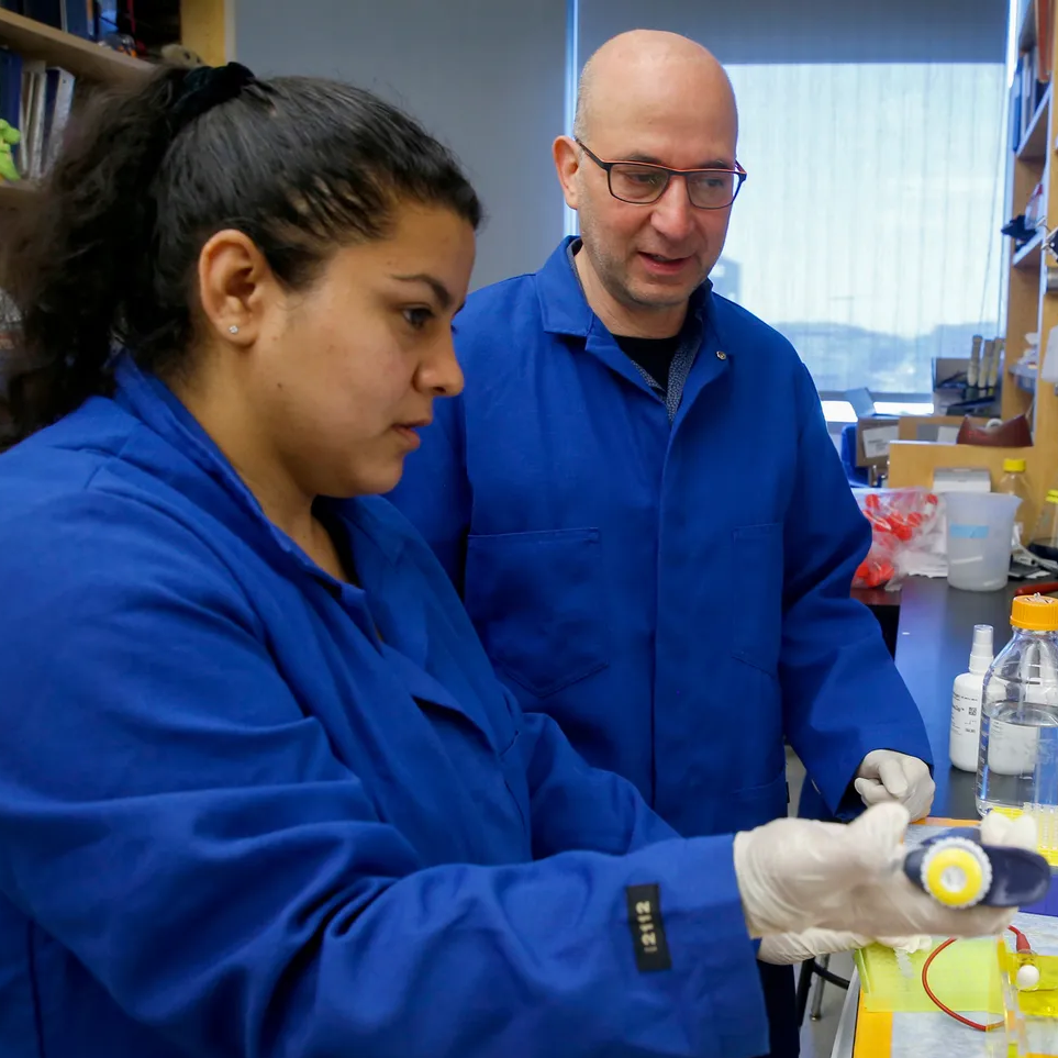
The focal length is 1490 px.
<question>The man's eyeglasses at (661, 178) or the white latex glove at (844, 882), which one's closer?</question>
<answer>the white latex glove</answer>
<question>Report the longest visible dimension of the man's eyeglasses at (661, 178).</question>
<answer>roughly 0.146 meters</answer>
